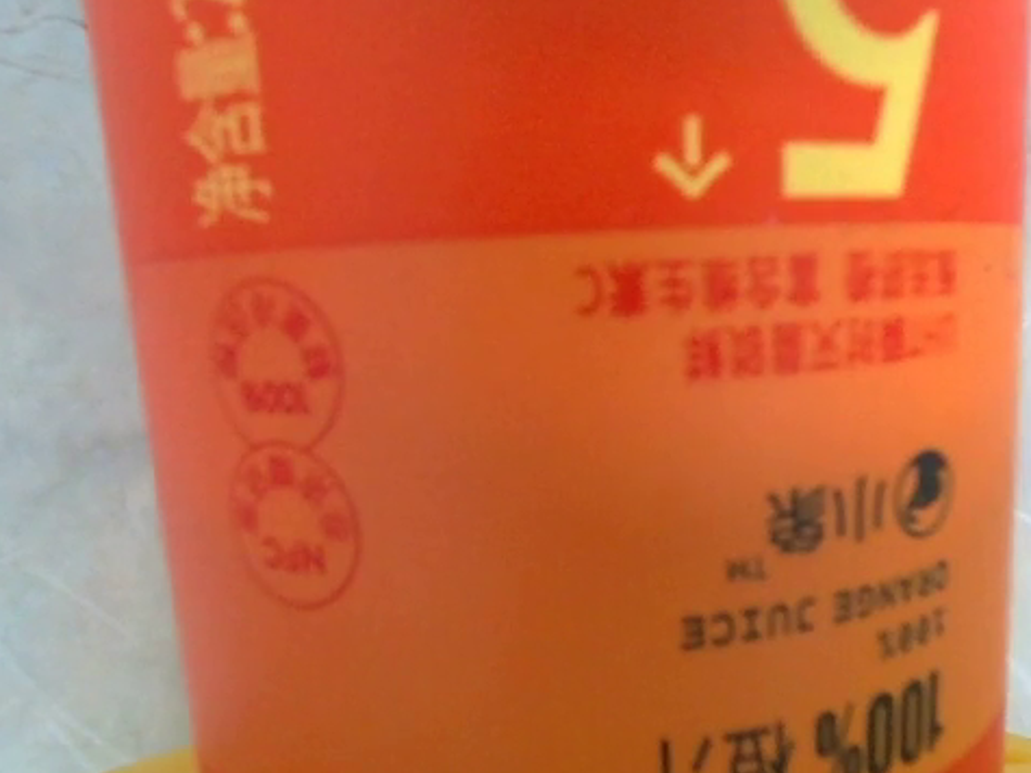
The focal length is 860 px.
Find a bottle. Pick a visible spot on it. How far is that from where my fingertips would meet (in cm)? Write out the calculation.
Where the fingertips would meet: pixel (617, 757), depth ≈ 9.3 cm
Bottle: pixel (571, 248), depth ≈ 4.5 cm
Ahead = object depth - fingertip depth = 4.5 - 9.3 = -4.8 cm
Right of the fingertips ≈ -0.3 cm
Down from the fingertips ≈ -4.5 cm
Distance = √(ahead² + right² + down²) = √((-4.8)² + (-0.3)² + (-4.5)²) = 6.6 cm
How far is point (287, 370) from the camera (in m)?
0.048
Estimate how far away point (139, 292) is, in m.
0.055
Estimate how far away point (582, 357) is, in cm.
4.6
